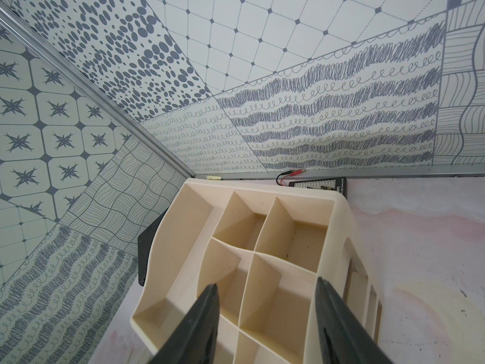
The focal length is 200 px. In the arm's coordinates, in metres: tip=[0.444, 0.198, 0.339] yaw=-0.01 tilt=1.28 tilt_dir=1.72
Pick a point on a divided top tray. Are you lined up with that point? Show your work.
Divided top tray: at (242, 228)
Where the gripper would land, going straight down: (365, 363)
Offset right in the image ~ -0.066 m
Offset up in the image ~ 0.089 m
Image right, in the arm's axes = (cos(yaw), sin(yaw)) = (cos(-0.01), sin(-0.01)) = (1.000, -0.010)
Image up, in the arm's axes = (-sin(yaw), cos(yaw)) = (0.010, 1.000)
Move = offset right * image right + offset up * image up = -0.066 * (1.000, -0.010) + 0.089 * (0.010, 1.000) = (-0.065, 0.090) m
New position = tip + move = (0.444, 0.198) + (-0.065, 0.090) = (0.379, 0.288) m
Distance to move = sqrt((-0.065)**2 + 0.090**2) = 0.111 m
Lined up (within 0.02 m)? 0.111 >= 0.02, so no
